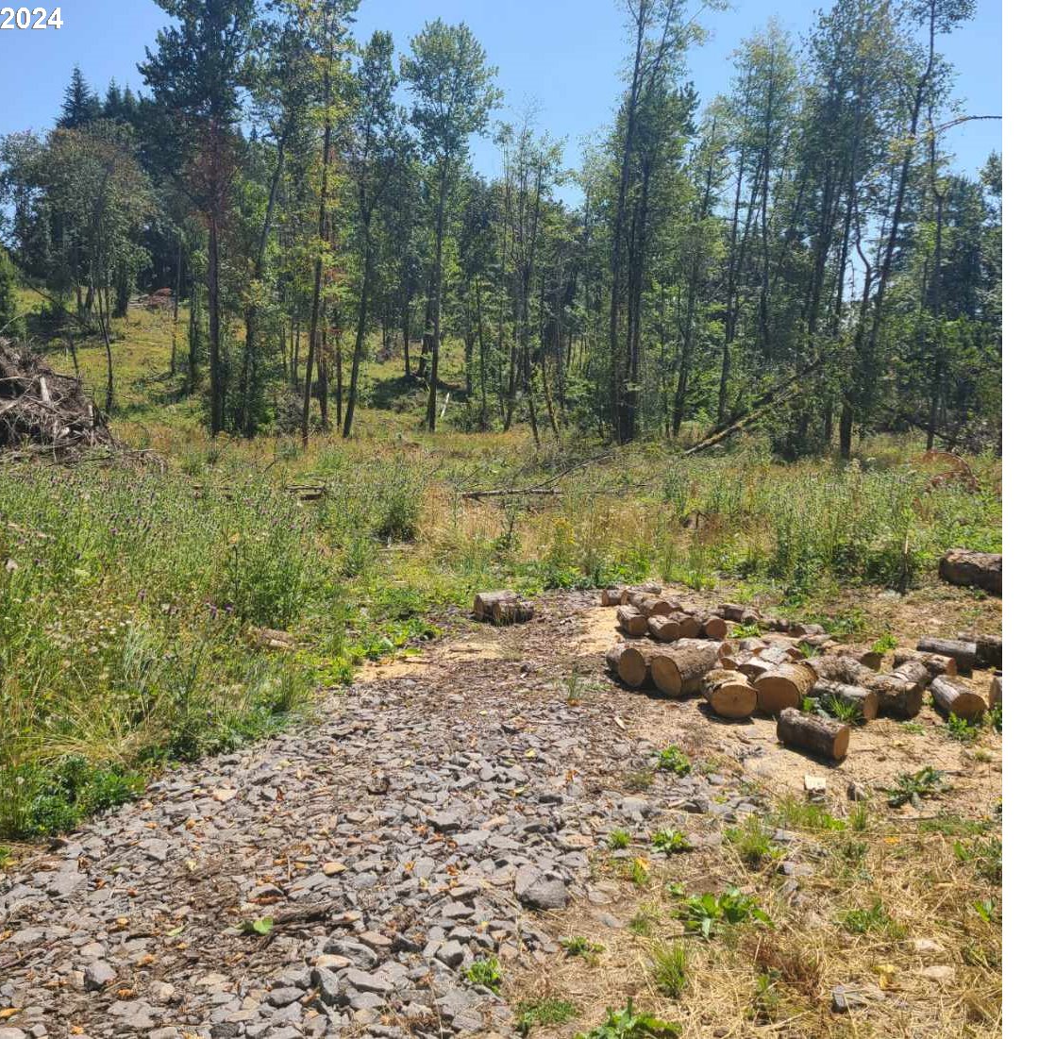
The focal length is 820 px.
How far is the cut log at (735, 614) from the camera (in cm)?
622.7
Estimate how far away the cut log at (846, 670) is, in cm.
467.6
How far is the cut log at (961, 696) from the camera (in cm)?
430.1
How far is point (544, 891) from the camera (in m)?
2.613
